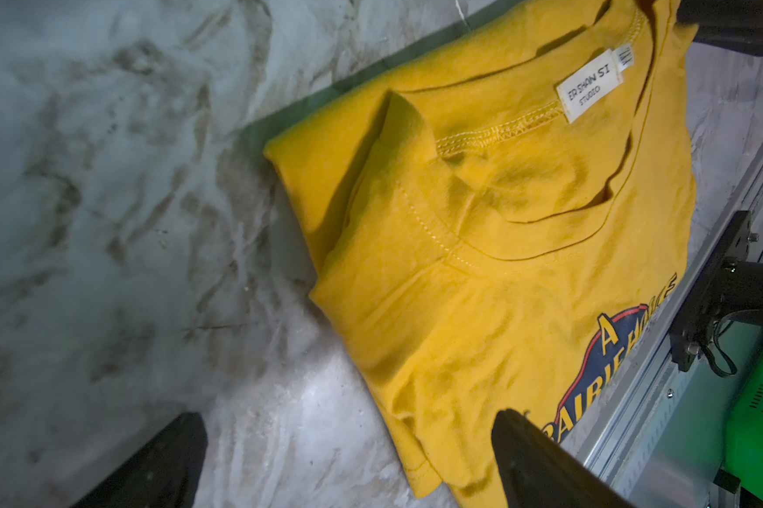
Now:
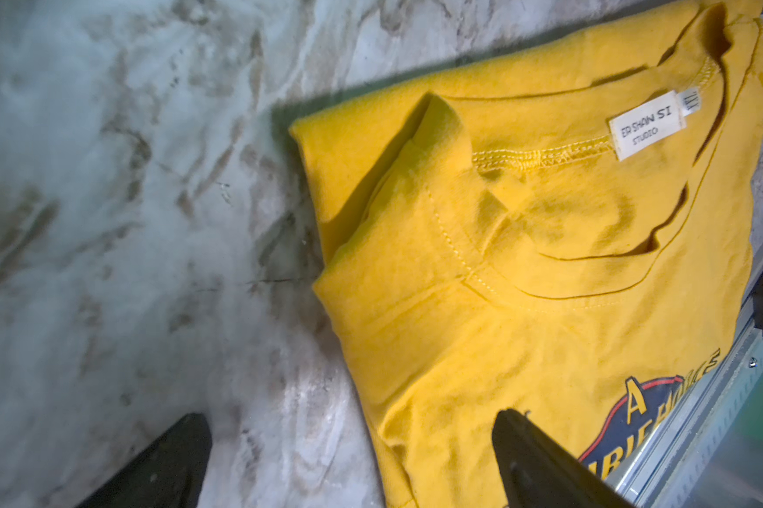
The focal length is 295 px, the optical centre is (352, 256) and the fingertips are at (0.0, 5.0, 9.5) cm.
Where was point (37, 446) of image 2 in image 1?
out of view
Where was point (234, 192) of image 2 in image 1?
[172, 239]
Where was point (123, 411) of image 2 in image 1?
[30, 470]
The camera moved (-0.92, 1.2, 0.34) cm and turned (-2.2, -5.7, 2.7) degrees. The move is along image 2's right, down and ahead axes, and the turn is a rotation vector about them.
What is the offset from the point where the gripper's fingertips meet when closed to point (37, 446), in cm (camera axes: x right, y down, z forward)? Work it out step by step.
Same point in image 1: out of view, so can't triangulate
Estimated depth ≈ 7.9 cm
Right of the camera ≈ -8.5 cm
Down from the camera ≈ 4.8 cm
From the fingertips = (right, down, depth) - fingertips = (-8.5, 4.8, 7.9) - (0.0, 5.0, 9.5) = (-8.5, -0.2, -1.6) cm
Is that point where the fingertips would close? no
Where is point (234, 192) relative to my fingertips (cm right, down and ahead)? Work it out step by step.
Same point in image 1: (172, 239)
Lens distortion: small
Corrected for the turn = (172, 239) rotated by (2.2, 5.7, -2.7) degrees = (209, 236)
Parallax in y = 236 - 192 = 44 px
Pixels from centre = 236 - 256 = -20 px
Depth = (focal length · move down - pixels from centre · move ahead) / parallax = (295 · 1.2 - (-20) · 0.34) / 44 = (354 - (-6.8)) / 44 = 360.8 / 44 = 8.2 cm
Right of the camera = (x - centre x) · depth / focal length = (234 - 352) · 8.2 / 295 = -3.3 cm
Down from the camera = (y - centre y) · depth / focal length = (192 - 256) · 8.2 / 295 = -1.8 cm
From the fingertips = (right, down, depth) - fingertips = (-3.3, -1.8, 8.2) - (0.0, 5.0, 9.5) = (-3.3, -6.8, -1.3) cm
Is that point where the fingertips would close? no
